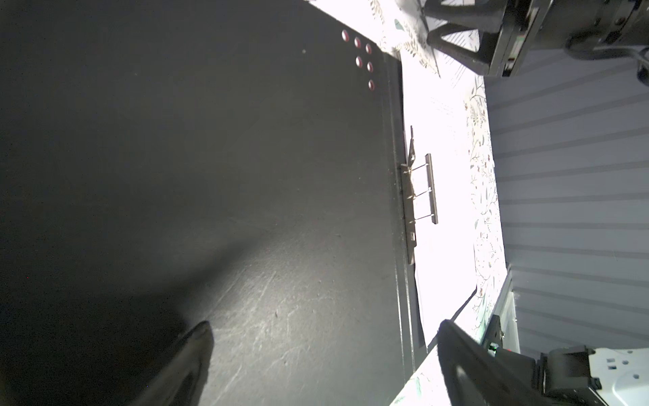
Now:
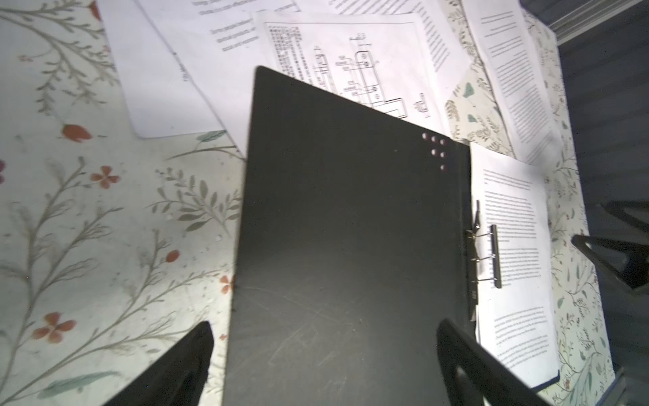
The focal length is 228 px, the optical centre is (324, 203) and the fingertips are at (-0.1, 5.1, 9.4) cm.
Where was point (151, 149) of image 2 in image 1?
out of view
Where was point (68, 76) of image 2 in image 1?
out of view
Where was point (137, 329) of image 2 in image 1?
out of view
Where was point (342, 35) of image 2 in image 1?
out of view
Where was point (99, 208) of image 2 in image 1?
out of view
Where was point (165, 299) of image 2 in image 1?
out of view
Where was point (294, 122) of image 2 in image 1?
out of view
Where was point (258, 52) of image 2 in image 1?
out of view
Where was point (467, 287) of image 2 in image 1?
[405, 229]
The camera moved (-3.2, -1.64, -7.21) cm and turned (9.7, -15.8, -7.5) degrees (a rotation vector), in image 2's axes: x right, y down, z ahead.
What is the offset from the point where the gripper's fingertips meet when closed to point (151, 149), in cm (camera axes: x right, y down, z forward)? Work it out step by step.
In image 1: out of view, so can't triangulate
Estimated depth ≈ 14.2 cm
Right of the camera ≈ -10.9 cm
Down from the camera ≈ -3.1 cm
Offset = (right, down, depth) − fingertips = (-10.9, -3.1, 14.2) − (-0.1, 5.1, 9.4) = (-10.8, -8.2, 4.8) cm
Would closing now pinch that exact spot? no
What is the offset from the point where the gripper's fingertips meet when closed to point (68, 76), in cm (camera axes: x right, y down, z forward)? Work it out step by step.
In image 1: out of view, so can't triangulate
Estimated depth ≈ 12.8 cm
Right of the camera ≈ -14.4 cm
Down from the camera ≈ -6.7 cm
Offset = (right, down, depth) − fingertips = (-14.4, -6.7, 12.8) − (-0.1, 5.1, 9.4) = (-14.3, -11.8, 3.4) cm
Would closing now pinch that exact spot? no
